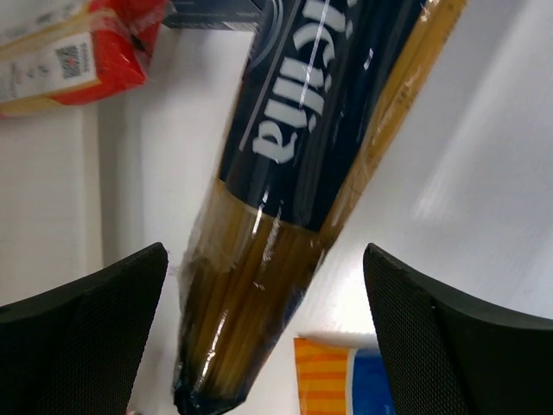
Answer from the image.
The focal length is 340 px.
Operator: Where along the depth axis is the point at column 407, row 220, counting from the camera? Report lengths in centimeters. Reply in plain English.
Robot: From the viewpoint of this photo, the point at column 407, row 220 is 24.3 cm away.
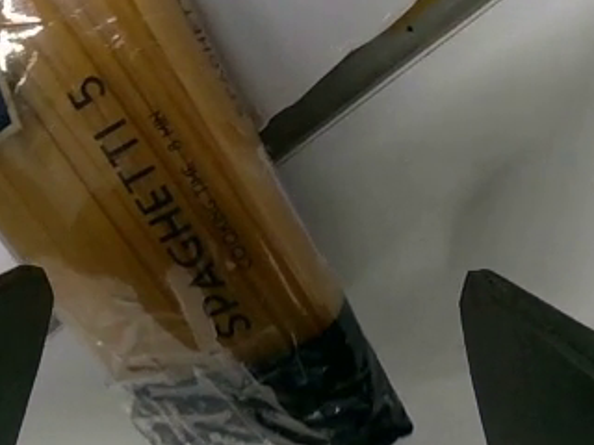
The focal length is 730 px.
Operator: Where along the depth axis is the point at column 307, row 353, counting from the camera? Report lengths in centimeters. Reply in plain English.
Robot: From the viewpoint of this photo, the point at column 307, row 353 is 14.2 cm away.
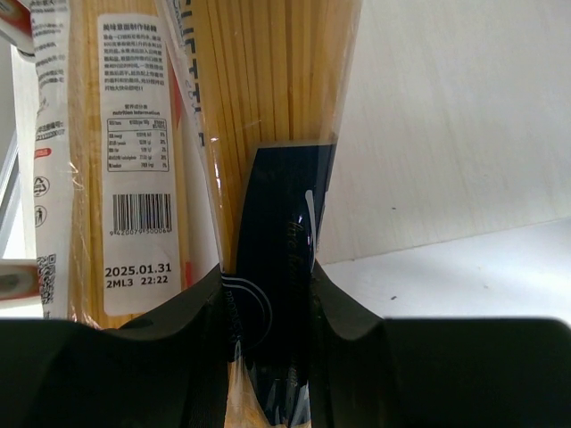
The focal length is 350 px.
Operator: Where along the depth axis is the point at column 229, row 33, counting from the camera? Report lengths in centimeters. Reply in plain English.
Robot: From the viewpoint of this photo, the point at column 229, row 33 is 8.9 cm away.
